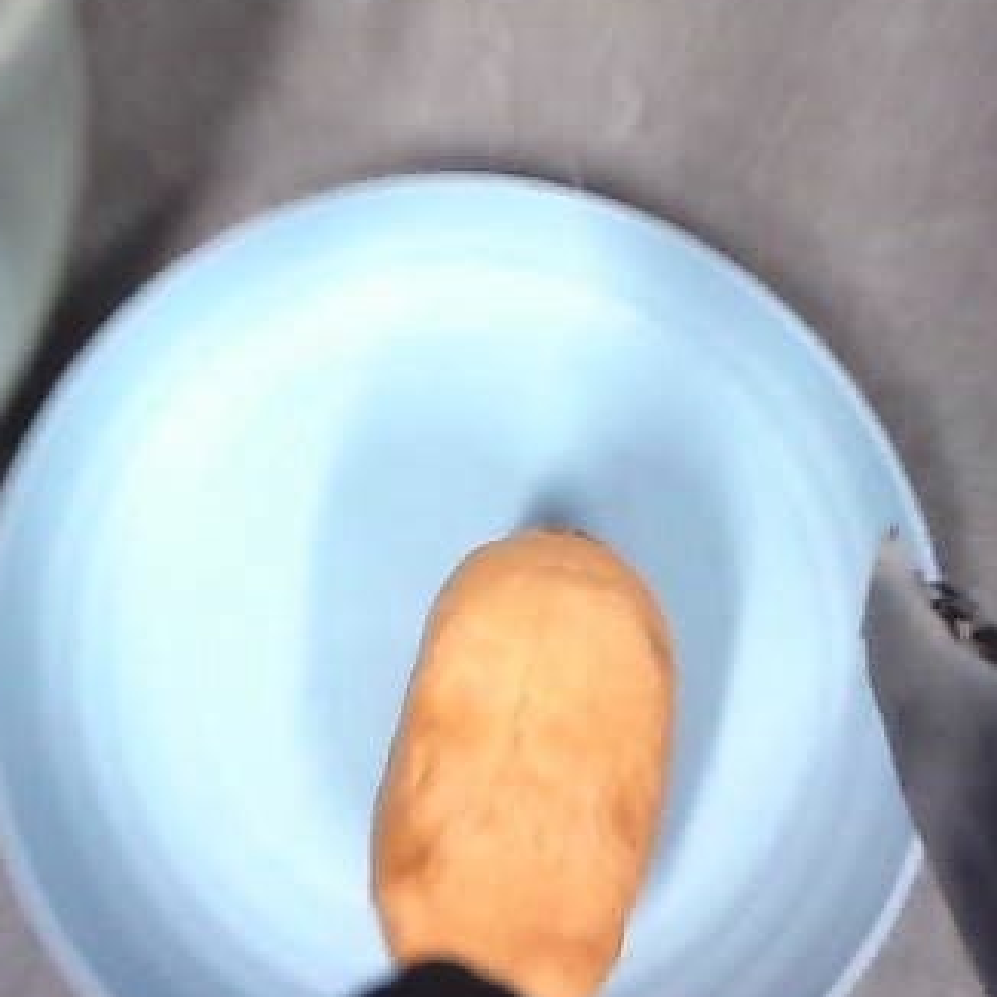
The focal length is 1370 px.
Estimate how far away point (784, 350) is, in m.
0.29
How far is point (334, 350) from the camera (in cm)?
31.6
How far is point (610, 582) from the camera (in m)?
0.26
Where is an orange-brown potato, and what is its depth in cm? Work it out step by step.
Location: (524, 775)
Endpoints: (399, 732), (658, 804)
Span in pixels = sqrt((658 - 399)**2 + (804 - 732)**2) = 269 px
Physical span ~ 4.9 cm
Depth = focal length * physical span / span in pixels = 1370 * 4.9 / 269 = 25.0 cm
